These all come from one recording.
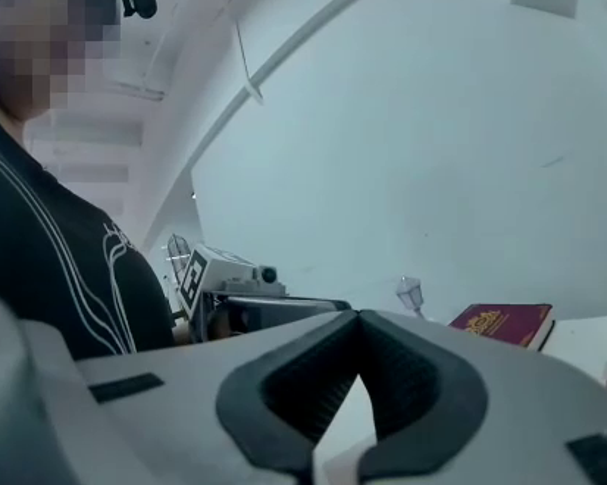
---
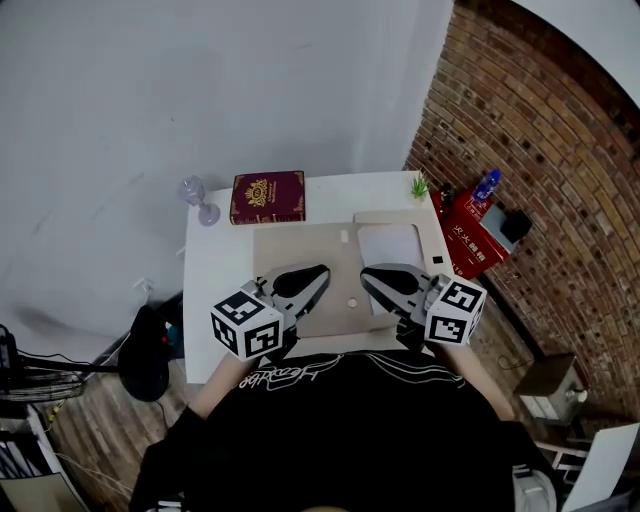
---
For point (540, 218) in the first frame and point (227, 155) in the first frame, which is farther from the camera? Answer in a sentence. I think point (227, 155) in the first frame.
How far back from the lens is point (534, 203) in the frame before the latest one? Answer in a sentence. Its depth is about 41.0 centimetres.
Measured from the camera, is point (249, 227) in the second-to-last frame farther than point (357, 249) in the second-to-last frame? yes
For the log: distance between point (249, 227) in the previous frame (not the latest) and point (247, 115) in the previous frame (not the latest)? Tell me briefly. Somewhere around 64.3 centimetres.
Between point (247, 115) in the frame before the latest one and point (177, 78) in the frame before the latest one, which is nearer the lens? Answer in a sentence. The closer one is point (247, 115) in the frame before the latest one.
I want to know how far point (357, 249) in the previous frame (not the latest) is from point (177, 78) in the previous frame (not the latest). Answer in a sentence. It comes to 241.0 centimetres.
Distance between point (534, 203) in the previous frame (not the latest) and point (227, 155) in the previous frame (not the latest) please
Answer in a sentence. I'd say 155.9 centimetres.
